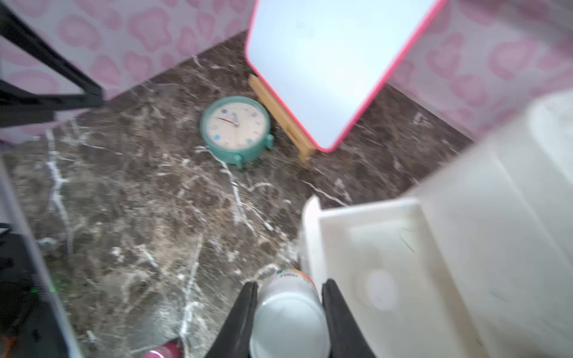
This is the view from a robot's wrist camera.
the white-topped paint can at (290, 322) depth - 7.4cm
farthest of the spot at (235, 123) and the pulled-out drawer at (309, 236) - The spot at (235, 123)
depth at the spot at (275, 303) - 7.5cm
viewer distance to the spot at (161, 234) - 31.6cm
